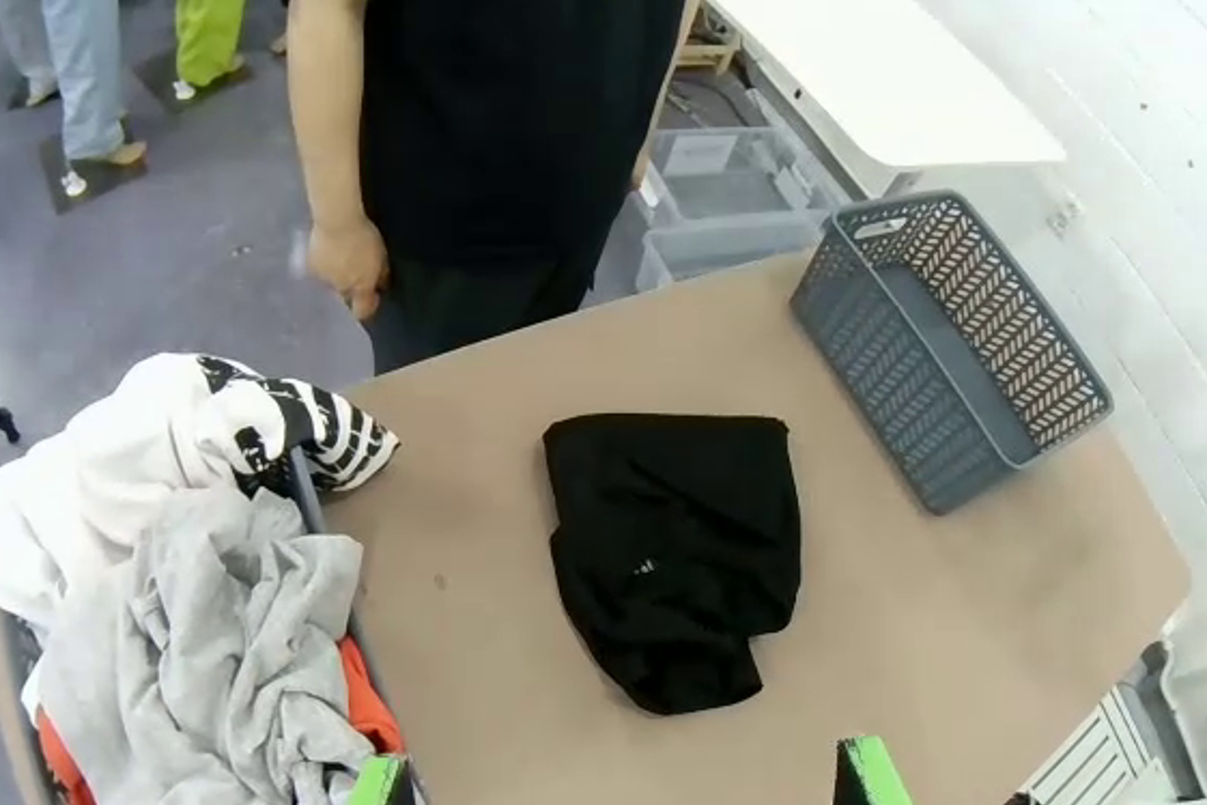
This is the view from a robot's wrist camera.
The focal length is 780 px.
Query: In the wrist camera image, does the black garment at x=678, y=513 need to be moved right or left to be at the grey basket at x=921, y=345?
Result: right
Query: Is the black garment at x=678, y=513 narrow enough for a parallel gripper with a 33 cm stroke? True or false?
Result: True
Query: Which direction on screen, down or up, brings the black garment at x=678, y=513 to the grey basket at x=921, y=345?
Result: up
